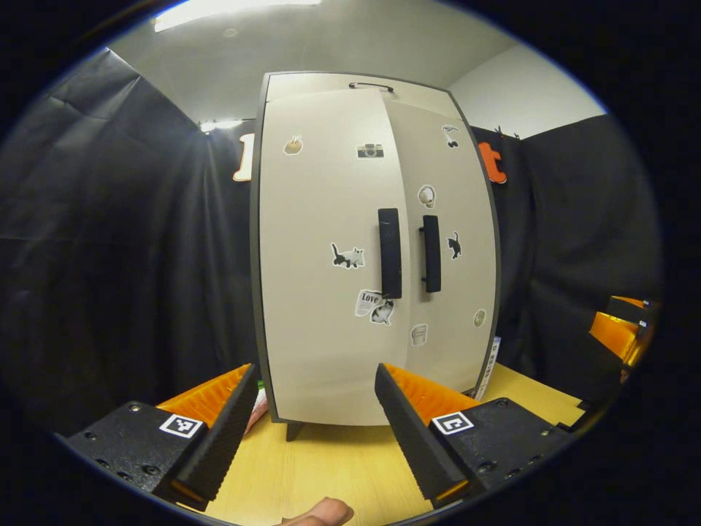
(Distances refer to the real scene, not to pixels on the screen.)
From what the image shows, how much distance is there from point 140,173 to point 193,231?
0.284 metres

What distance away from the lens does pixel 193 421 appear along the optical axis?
0.052m

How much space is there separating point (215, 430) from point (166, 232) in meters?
0.615

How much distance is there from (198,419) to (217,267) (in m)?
0.722

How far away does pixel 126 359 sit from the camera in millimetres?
271

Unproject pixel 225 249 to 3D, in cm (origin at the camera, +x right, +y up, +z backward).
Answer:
(-40.9, 5.2, -68.6)

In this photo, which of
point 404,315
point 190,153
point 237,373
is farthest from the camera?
point 190,153

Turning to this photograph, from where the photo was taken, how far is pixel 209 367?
0.588 metres

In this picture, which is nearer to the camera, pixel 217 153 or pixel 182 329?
pixel 182 329

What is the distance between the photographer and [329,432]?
1.431 feet

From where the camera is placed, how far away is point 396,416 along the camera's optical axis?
0.094 m

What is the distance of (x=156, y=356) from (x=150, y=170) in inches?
20.69

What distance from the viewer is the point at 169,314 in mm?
450

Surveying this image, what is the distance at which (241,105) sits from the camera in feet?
2.283

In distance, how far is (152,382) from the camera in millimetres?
331

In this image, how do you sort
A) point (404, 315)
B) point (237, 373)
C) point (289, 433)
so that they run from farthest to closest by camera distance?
point (289, 433), point (404, 315), point (237, 373)

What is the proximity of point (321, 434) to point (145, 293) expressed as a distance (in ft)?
1.908

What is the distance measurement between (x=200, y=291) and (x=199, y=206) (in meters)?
0.319

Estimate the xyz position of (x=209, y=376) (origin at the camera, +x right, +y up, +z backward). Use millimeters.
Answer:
(-443, -430, -576)

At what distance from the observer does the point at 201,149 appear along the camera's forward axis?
1.986 feet

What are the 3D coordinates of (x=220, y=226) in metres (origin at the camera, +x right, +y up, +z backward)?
(-0.425, 0.143, -0.679)

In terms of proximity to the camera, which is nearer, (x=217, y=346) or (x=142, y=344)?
(x=142, y=344)

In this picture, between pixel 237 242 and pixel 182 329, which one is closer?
pixel 182 329
